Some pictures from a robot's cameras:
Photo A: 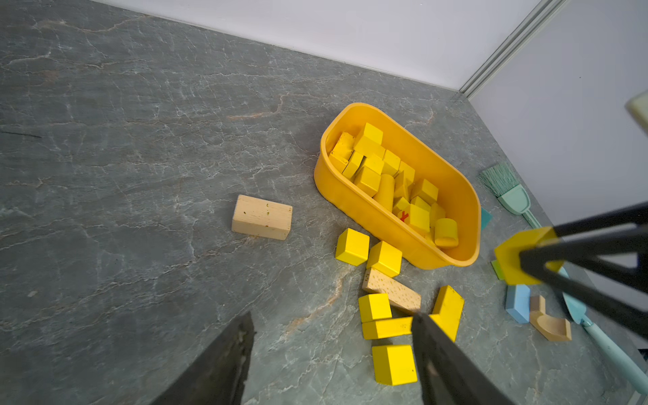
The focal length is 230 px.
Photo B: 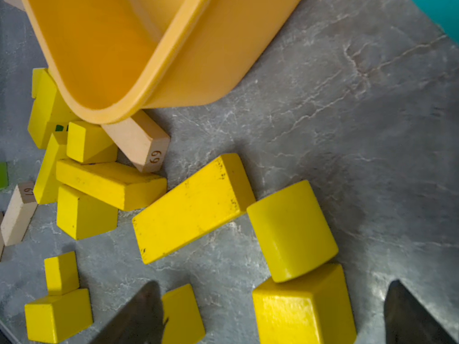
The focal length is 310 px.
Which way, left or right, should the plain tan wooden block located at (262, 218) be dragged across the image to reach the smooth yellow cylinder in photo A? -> right
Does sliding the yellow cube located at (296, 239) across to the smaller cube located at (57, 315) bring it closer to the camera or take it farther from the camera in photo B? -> farther
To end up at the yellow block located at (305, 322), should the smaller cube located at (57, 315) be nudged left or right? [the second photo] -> right
